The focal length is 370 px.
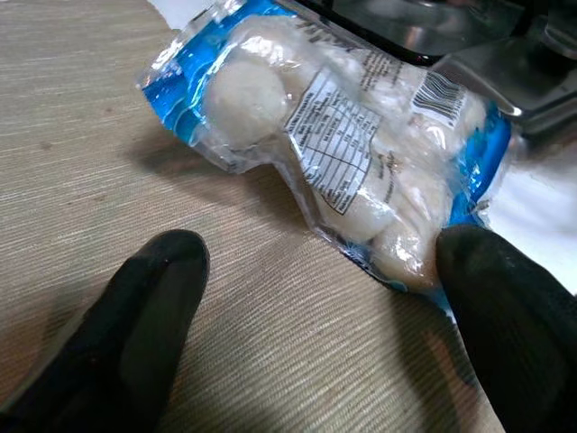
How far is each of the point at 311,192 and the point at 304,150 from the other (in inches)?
0.49

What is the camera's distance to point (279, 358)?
90mm

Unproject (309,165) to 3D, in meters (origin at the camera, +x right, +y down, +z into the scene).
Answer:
(0.005, -0.015, 0.102)

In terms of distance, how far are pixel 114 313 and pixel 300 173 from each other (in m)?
0.06

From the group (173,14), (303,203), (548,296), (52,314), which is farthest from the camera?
(173,14)

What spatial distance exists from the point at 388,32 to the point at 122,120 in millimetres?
166

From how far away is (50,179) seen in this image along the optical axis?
0.12 m

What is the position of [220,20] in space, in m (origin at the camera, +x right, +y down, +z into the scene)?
(-0.023, -0.063, 0.116)

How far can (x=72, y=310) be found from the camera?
0.09 m

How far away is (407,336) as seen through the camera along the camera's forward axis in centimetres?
9.8

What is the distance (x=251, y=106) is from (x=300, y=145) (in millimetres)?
18

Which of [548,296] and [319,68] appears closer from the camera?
[548,296]

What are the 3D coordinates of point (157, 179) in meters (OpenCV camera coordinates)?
(-0.045, -0.013, 0.124)

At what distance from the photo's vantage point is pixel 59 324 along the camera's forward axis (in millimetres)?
89

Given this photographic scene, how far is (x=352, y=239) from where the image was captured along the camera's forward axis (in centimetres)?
10.6

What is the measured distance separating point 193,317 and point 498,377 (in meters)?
0.07

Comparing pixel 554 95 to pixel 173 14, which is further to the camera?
pixel 173 14

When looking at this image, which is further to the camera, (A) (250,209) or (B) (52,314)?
(A) (250,209)

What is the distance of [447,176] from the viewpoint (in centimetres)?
11.4

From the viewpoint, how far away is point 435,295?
100 millimetres

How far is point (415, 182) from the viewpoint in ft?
0.35

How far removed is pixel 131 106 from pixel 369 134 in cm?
10.0

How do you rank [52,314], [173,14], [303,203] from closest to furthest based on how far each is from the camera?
[52,314], [303,203], [173,14]
